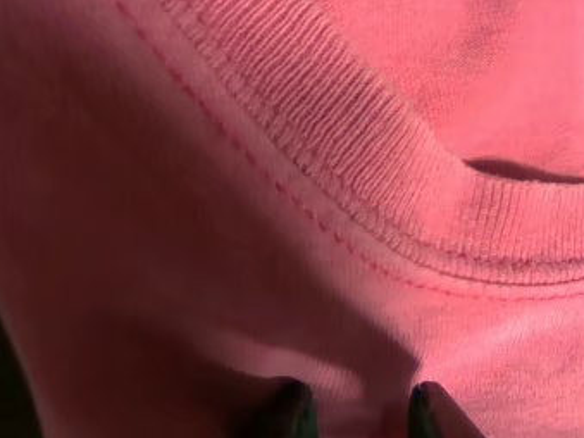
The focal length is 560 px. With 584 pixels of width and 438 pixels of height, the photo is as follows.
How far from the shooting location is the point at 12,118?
87 millimetres

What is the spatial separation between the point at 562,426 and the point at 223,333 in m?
0.090

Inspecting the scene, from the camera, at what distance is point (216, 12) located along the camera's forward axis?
0.092m

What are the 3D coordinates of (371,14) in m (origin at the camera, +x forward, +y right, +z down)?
(0.113, 0.016, -0.042)

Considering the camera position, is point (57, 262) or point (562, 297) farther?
point (562, 297)

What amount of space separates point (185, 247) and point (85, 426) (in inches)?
1.30

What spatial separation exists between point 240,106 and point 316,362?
0.049m

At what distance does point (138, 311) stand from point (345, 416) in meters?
0.045

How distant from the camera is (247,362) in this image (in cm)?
10.3

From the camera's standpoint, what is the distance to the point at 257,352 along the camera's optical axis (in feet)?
0.337

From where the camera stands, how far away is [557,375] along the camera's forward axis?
5.08 inches

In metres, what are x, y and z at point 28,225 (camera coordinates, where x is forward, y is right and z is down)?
(0.090, -0.039, 0.001)

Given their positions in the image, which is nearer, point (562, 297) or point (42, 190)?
point (42, 190)

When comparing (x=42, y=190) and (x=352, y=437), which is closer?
(x=42, y=190)

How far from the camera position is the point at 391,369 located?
0.364 feet

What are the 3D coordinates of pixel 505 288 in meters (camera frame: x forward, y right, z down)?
(0.118, 0.047, 0.015)

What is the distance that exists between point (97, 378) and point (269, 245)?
3.5 cm

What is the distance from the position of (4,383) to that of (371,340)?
63mm

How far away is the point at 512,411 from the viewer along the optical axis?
0.409ft

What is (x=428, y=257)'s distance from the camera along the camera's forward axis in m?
0.109

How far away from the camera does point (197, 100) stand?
0.299ft
